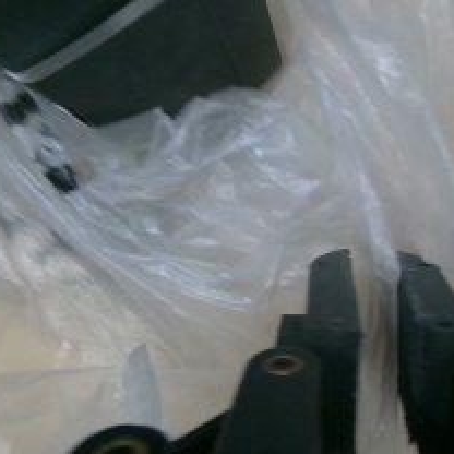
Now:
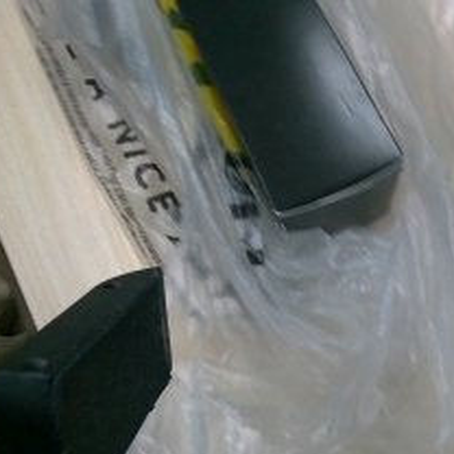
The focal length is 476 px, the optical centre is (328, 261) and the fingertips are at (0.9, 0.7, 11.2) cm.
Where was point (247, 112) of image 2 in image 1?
out of view
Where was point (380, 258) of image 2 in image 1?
[265, 129]
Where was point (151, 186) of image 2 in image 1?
out of view
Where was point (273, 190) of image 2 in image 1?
out of view
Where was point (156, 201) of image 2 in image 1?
out of view
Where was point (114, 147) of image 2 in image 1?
out of view
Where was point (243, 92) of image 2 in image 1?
out of view
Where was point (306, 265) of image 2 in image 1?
[149, 175]
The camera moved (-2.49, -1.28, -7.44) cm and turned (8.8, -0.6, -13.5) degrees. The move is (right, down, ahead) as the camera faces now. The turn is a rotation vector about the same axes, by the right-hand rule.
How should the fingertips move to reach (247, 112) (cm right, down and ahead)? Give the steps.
In image 1: out of view, so can't triangulate
Depth by eye ≈ 16.5 cm
Right of the camera = (x - centre x) × depth / focal length = (247 - 328) × 16.5 / 476 = -2.8 cm
Down from the camera = (y - centre y) × depth / focal length = (112 - 261) × 16.5 / 476 = -5.2 cm
Offset = (right, down, depth) - fingertips = (-2.8, -5.2, 16.5) - (0.9, 0.7, 11.2) = (-3.7, -5.9, 5.3) cm
Between the fingers? no
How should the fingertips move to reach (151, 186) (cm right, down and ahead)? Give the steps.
In image 1: out of view, so can't triangulate
Depth by eye ≈ 20.9 cm
Right of the camera = (x - centre x) × depth / focal length = (151 - 328) × 20.9 / 476 = -7.8 cm
Down from the camera = (y - centre y) × depth / focal length = (186 - 261) × 20.9 / 476 = -3.3 cm
Offset = (right, down, depth) - fingertips = (-7.8, -3.3, 20.9) - (0.9, 0.7, 11.2) = (-8.7, -4.0, 9.7) cm
Between the fingers? no
